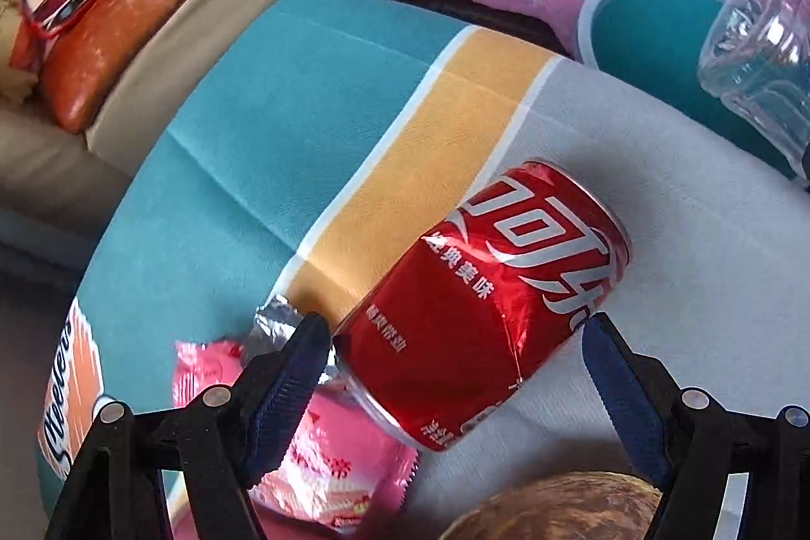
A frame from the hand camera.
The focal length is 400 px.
If you subtract the horizontal image position of the red can at pixel (476, 305) from that of the pink snack wrapper at pixel (344, 470), measured from the left edge, is the result positive?
Answer:
no
If the red can at pixel (476, 305) were moved slightly leftward in the frame, would it get farther from the pink snack wrapper at pixel (344, 470) in the image?
Answer:
no
